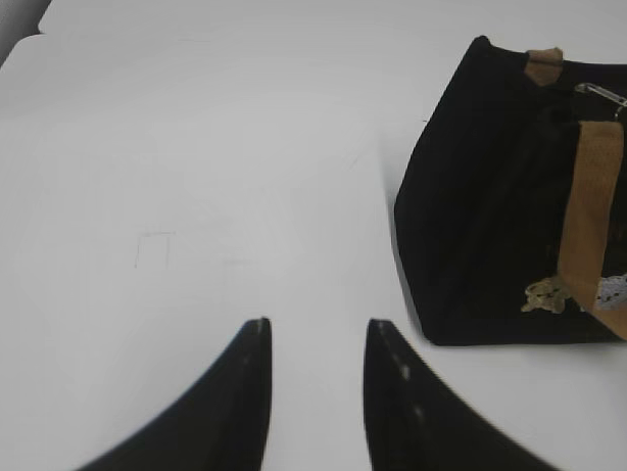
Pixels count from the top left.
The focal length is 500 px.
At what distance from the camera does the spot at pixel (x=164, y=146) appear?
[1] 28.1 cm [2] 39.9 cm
2
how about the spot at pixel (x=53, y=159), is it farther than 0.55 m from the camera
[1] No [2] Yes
1
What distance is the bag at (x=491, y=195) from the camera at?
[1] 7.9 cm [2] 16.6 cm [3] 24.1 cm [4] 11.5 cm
3
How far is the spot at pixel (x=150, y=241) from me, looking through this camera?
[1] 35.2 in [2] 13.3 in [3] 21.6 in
2
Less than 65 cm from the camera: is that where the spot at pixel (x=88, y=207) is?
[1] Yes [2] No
1
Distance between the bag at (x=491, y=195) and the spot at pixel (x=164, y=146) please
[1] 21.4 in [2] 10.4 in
2
